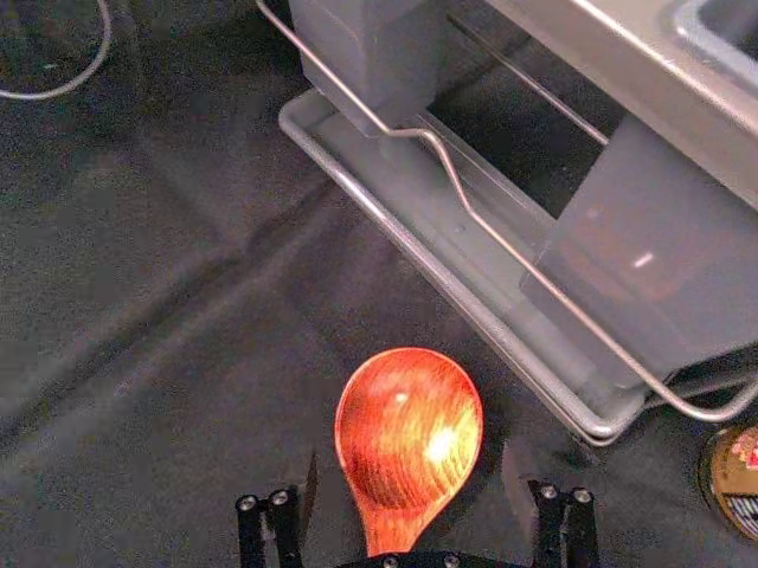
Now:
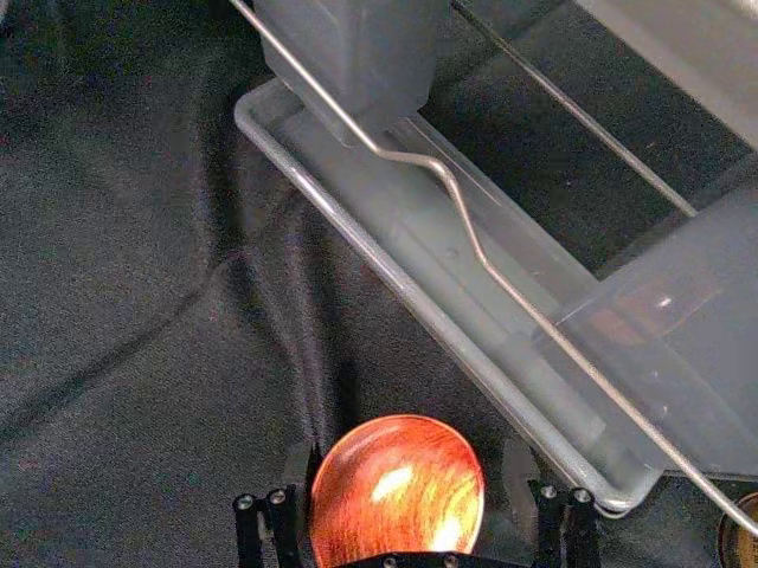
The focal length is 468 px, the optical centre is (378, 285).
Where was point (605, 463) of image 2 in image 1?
[594, 398]
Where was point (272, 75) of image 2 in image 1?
[309, 85]
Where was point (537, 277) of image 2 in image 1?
[535, 247]
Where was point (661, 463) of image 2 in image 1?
[627, 378]
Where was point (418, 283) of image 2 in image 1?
[431, 252]
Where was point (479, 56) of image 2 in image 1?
[482, 67]
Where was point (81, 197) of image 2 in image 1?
[156, 191]
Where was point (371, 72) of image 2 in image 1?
[385, 75]
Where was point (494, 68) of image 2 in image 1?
[495, 76]
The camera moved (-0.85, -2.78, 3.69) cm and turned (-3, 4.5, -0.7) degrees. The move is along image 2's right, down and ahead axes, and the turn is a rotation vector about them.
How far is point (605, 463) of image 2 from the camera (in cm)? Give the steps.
Same point in image 1: (594, 398)
Lens distortion: small
Without the rotation = (594, 398) rotated by (3, -4.5, 0.7) degrees = (548, 371)
Shift in y = 371 − 463 = -92 px
Pixels from centre = 371 − 285 = 86 px
Depth = (focal length × move down − pixels from centre × move ahead) / shift = (468 × (-2.78) − 86 × 3.69) / (-92) = (-1301.04 − 317.34) / (-92) = -1618.38 / (-92) = 17.6 cm
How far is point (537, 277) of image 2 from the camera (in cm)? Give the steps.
Same point in image 1: (535, 247)
Lens distortion: small
Without the rotation = (535, 247) rotated by (3, -4.5, 0.7) degrees = (496, 225)
Shift in y = 225 − 277 = -52 px
Pixels from centre = 225 − 285 = -60 px
Depth = (focal length × move down − pixels from centre × move ahead) / shift = (468 × (-2.78) − (-60) × 3.69) / (-52) = (-1301.04 − (-221.4)) / (-52) = -1079.64 / (-52) = 20.8 cm
